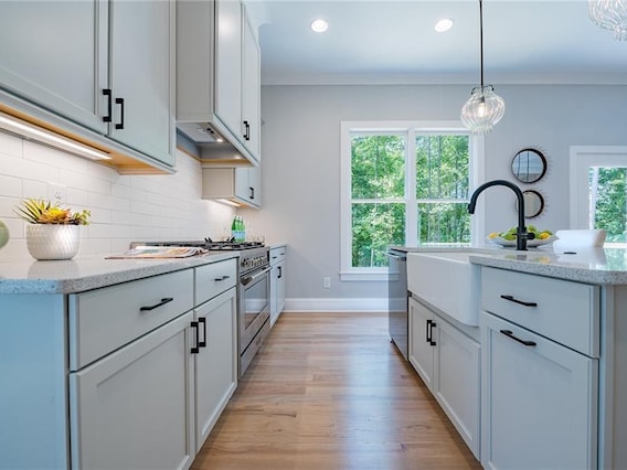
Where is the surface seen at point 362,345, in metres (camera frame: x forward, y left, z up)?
(2.86, -0.43, -0.97)

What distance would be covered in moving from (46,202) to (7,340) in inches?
33.0

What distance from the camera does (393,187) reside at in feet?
14.0

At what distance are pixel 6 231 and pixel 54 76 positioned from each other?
0.52m

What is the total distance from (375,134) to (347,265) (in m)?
1.75

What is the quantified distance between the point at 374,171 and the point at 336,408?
10.2 ft

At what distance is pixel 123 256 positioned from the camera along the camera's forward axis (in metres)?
1.33

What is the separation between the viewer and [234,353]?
1.88 m

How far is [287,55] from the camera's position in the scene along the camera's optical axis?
12.1ft

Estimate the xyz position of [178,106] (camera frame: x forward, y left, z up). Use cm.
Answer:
(181, 74, 70)

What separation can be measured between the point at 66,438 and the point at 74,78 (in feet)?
3.35

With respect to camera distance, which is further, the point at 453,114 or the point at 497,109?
the point at 453,114

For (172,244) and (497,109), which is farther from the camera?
(497,109)

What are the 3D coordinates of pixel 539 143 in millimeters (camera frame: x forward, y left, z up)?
(4158, -2901, 1168)

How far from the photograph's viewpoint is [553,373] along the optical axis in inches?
34.3

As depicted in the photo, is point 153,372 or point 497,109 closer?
point 153,372

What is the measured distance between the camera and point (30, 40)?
2.96 ft

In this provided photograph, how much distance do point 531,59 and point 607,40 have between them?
68 centimetres

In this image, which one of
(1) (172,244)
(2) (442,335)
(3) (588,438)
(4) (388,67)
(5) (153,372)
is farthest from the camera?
(4) (388,67)

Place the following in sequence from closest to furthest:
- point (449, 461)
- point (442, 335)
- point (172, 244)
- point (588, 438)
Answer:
point (588, 438) < point (449, 461) < point (442, 335) < point (172, 244)

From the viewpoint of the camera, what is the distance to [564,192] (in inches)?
163

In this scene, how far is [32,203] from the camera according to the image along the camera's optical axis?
116 cm

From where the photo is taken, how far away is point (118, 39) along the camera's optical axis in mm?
1253
